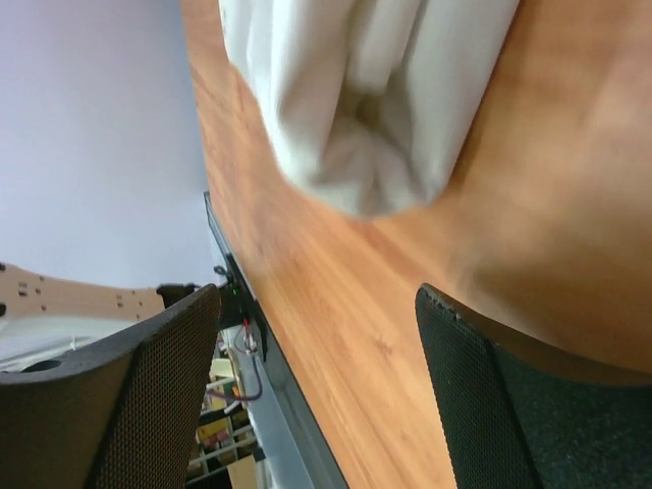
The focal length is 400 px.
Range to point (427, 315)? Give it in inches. 5.4 inches
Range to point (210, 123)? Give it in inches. 23.0 inches
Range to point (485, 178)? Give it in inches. 4.9 inches
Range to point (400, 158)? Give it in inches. 5.2 inches
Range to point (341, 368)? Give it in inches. 11.5 inches
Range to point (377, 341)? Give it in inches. 8.9 inches
